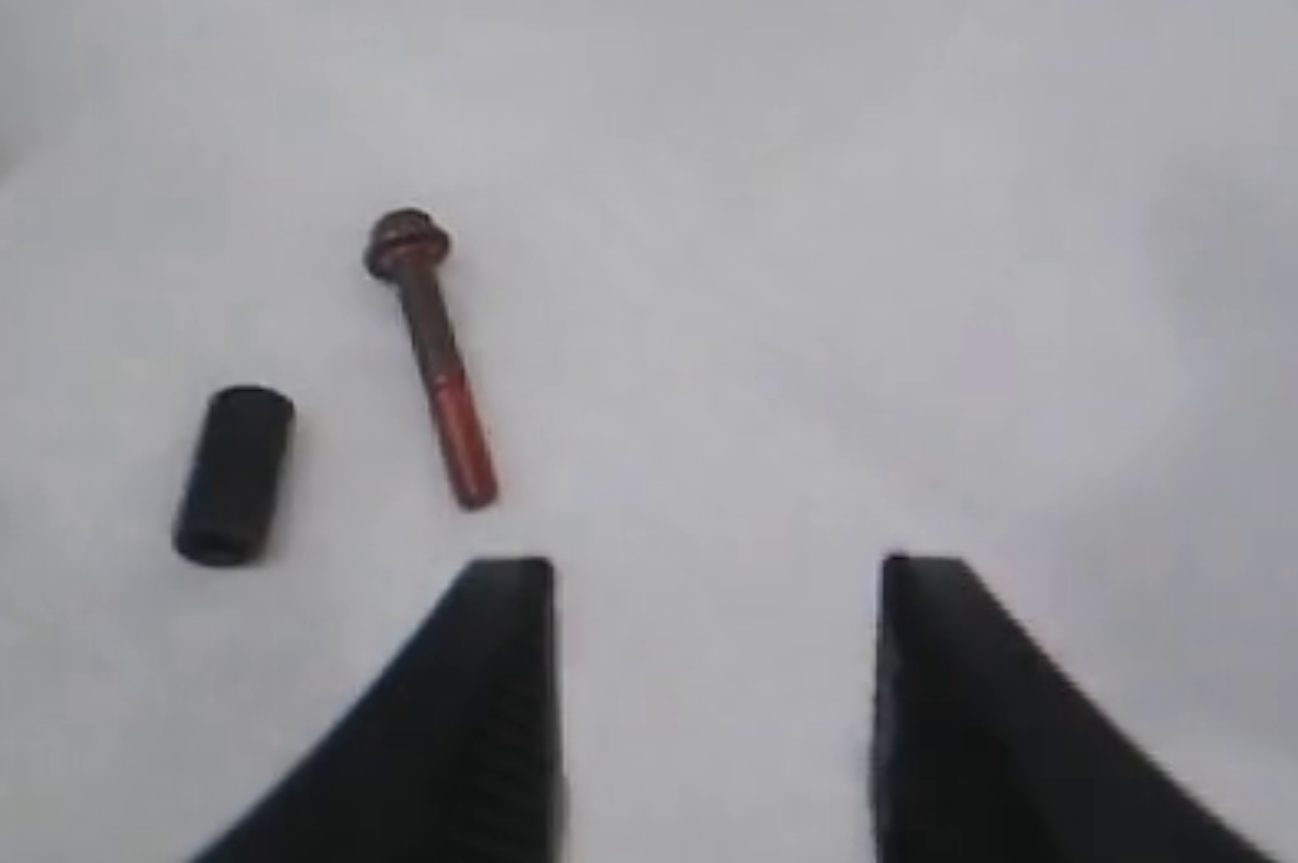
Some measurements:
> When the short black sleeve seen at (232,475) is pulled away from the rusty red bolt seen at (429,357), which side of the short black sleeve seen at (232,475) goes last, left or right?
right
> If the short black sleeve seen at (232,475) and the rusty red bolt seen at (429,357) were packed into a tray keeping their left-to-right order from the photo, which end would the rusty red bolt seen at (429,357) go in, left or right?
right
